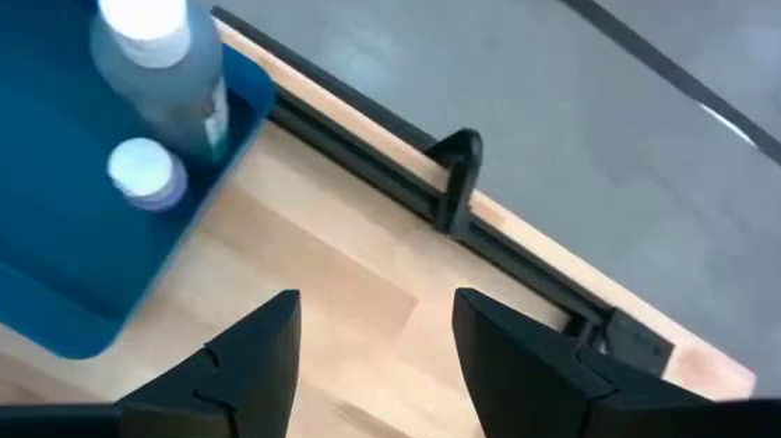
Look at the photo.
**Question:** As seen from the camera, a string stretched from the white cap at x=143, y=10 to the gripper would run in which direction, right or left?
a. left
b. right
**Answer:** b.

**Question:** If you stood beside the camera facing the same way as the lens, which side is the tall grey bottle at x=155, y=35 on, left or right?
a. left
b. right
**Answer:** a.

**Question:** If this image were split down the middle into two tiles, which tile would hold the white cap at x=143, y=10, right or left?
a. right
b. left
**Answer:** b.

**Question:** Which side of the frame should the arm head for if it wants to avoid the tall grey bottle at x=155, y=35: right or left?
a. right
b. left
**Answer:** a.

**Question:** Mirror this picture across its vertical midline: is the teal tray at x=25, y=237 now right or left of centre?
a. left
b. right
**Answer:** b.

